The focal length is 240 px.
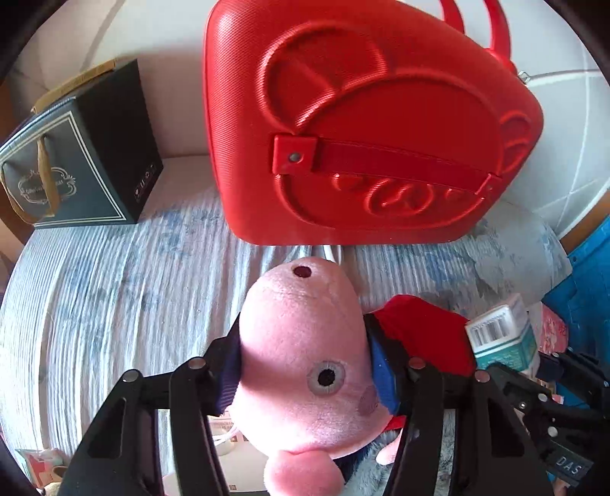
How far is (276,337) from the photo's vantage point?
9.4cm

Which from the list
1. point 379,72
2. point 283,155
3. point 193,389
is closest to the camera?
point 193,389

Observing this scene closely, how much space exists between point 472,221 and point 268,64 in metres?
0.260

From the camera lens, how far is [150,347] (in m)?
0.169

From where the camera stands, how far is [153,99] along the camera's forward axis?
208 millimetres

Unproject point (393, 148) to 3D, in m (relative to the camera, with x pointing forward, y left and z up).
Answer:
(0.134, -0.058, 0.071)

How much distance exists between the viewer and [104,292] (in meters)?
0.184

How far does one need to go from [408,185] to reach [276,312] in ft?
0.461

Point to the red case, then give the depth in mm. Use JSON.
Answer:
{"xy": [362, 125], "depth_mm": 118}

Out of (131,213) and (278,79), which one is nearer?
(278,79)

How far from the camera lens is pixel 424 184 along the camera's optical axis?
16.5 cm

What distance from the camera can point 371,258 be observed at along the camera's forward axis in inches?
10.10

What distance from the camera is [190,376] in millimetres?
69

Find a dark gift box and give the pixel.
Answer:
(73, 152)

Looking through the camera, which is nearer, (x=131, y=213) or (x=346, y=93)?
(x=346, y=93)

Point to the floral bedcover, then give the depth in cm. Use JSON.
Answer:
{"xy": [114, 289], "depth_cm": 18.7}

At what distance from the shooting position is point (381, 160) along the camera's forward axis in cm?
14.2

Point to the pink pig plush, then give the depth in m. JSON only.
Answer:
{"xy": [305, 366], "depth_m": 0.091}

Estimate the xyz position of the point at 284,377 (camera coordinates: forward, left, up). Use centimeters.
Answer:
(9.0, 0.8, -5.1)

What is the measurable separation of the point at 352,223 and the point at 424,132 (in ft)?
0.336

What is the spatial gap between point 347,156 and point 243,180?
2.76 inches
